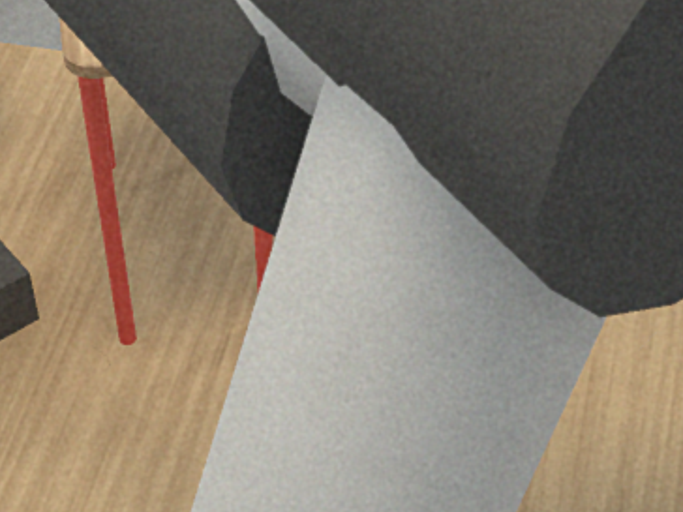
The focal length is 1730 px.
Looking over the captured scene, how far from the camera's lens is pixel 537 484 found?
761 mm

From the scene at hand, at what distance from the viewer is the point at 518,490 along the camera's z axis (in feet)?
1.41

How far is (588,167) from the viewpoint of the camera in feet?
1.04

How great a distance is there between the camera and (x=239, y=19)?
419 millimetres

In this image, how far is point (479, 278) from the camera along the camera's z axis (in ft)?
1.22

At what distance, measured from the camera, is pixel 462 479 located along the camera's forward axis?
409 mm

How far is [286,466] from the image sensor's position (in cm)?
41.7
